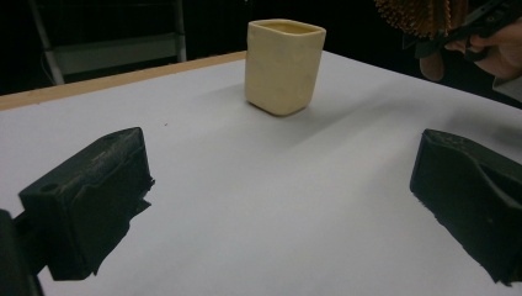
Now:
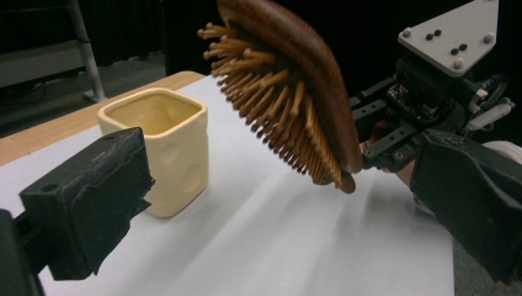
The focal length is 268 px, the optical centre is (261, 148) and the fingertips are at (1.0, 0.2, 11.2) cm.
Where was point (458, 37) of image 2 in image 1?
out of view
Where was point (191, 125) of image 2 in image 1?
[316, 36]
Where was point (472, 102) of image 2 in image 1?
out of view
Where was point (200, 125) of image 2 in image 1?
[321, 40]
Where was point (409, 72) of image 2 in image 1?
out of view
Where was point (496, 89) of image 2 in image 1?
out of view
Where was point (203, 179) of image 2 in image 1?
[310, 94]
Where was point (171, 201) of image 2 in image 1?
[286, 101]
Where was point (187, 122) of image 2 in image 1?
[314, 33]
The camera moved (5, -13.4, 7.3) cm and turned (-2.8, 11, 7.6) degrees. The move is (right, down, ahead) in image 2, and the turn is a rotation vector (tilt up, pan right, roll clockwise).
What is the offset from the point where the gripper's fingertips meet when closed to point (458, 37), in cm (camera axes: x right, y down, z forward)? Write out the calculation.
In image 1: out of view, so can't triangulate
Estimated depth ~ 18.6 cm
Right of the camera ~ 13.9 cm
Down from the camera ~ -7.8 cm
Offset = (right, down, depth) - fingertips = (13.9, -7.8, 18.6) - (1.0, 0.2, 11.2) = (12.9, -8.0, 7.4) cm
If I closed now, would that point be between the fingertips? no
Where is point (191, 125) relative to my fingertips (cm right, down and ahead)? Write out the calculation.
In image 1: (316, 36)
Lens distortion: small
Without the rotation = (316, 36) rotated by (2.8, -11, -7.6) degrees = (248, 19)
Shift in y = 19 - 125 = -106 px
Pixels from centre = 19 - 148 = -129 px
Depth = (focal length * move down - pixels from centre * move ahead) / shift = (268 * (-13.4) - (-129) * 7.3) / (-106) = (-3591.2 - (-941.7)) / (-106) = -2649.5 / (-106) = 25.0 cm
Right of the camera = (x - centre x) * depth / focal length = (191 - 261) * 25.0 / 268 = -6.5 cm
Down from the camera = (y - centre y) * depth / focal length = (125 - 148) * 25.0 / 268 = -2.1 cm
Offset = (right, down, depth) - fingertips = (-6.5, -2.1, 25.0) - (1.0, 0.2, 11.2) = (-7.5, -2.3, 13.8) cm
If I closed now, would that point be between the fingertips? no
